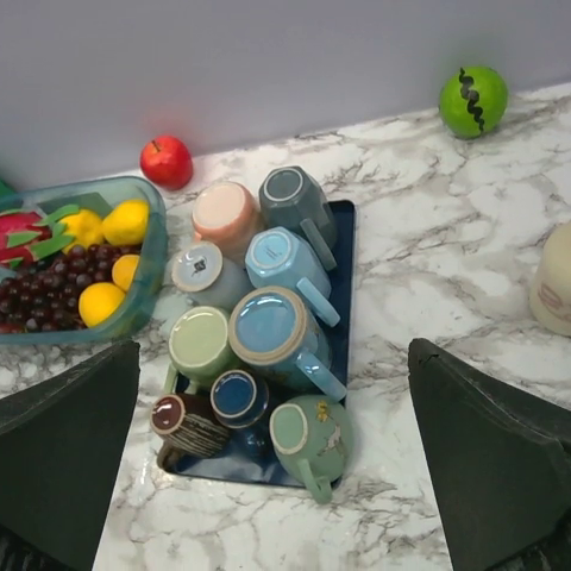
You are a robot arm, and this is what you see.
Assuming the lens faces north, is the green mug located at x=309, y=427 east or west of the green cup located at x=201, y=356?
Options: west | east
east
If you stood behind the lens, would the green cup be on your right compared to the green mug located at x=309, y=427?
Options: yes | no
no
